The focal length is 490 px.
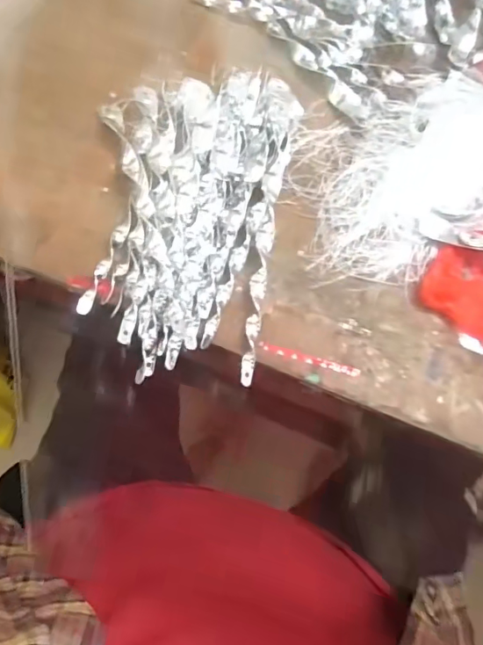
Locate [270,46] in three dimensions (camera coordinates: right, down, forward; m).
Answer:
(0.034, -0.341, 0.585)

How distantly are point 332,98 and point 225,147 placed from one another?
178 mm

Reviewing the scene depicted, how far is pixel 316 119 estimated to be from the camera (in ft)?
1.792

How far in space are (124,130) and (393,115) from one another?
0.982 ft

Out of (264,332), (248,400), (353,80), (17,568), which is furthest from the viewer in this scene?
(248,400)

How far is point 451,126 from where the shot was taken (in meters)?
0.548

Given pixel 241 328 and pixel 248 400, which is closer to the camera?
pixel 241 328

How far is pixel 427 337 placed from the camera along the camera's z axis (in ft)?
1.506

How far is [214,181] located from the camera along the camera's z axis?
1.496 ft

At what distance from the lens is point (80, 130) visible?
53.8 cm

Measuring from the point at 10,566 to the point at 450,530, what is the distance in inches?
16.14

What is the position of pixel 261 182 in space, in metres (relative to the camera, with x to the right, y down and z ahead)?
(0.017, -0.140, 0.477)

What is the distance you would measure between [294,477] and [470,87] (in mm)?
838

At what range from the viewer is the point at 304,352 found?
1.452 feet

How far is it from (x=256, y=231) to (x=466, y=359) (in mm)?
216

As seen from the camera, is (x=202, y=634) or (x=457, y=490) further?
(x=457, y=490)

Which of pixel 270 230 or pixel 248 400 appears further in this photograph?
pixel 248 400

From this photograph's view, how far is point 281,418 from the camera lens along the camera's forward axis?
1109mm

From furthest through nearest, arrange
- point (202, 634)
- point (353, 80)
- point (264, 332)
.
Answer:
point (353, 80) → point (264, 332) → point (202, 634)

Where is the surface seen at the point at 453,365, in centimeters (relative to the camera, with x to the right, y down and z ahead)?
(17.9, 3.4, 45.2)

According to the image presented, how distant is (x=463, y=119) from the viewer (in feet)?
1.817

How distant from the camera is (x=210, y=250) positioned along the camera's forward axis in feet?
1.438

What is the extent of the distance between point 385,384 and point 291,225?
0.173 meters
